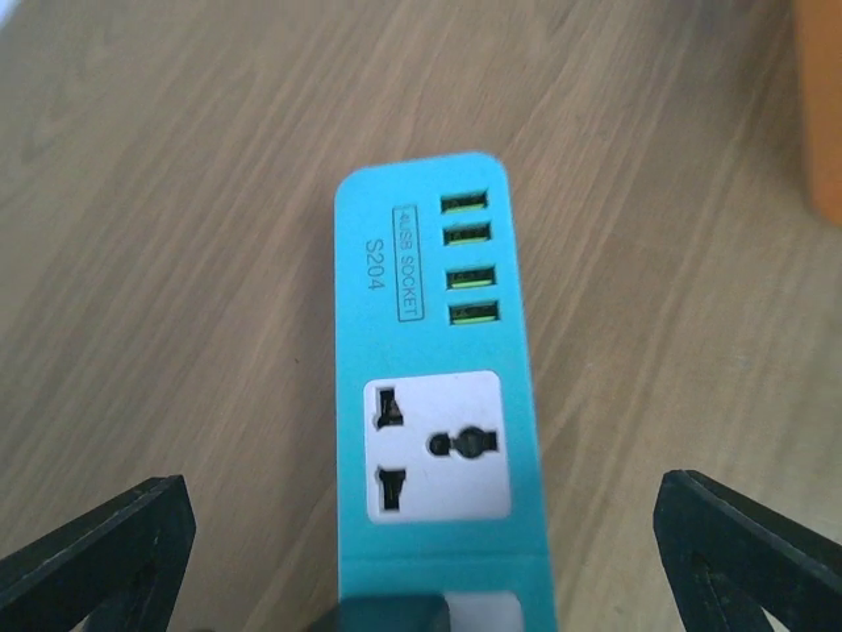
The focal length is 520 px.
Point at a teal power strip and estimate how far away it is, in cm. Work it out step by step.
Pixel: (440, 457)
Edges: (412, 160), (447, 597)
Size in the image = sqrt((447 - 412)^2 + (597 - 160)^2) = 438 px
True size ≈ 11.1 cm
Depth = focal length * true size / size in the image = 520 * 11.1 / 438 = 13.2 cm
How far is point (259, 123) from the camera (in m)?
0.196
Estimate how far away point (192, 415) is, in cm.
16.9
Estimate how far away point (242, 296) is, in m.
0.177
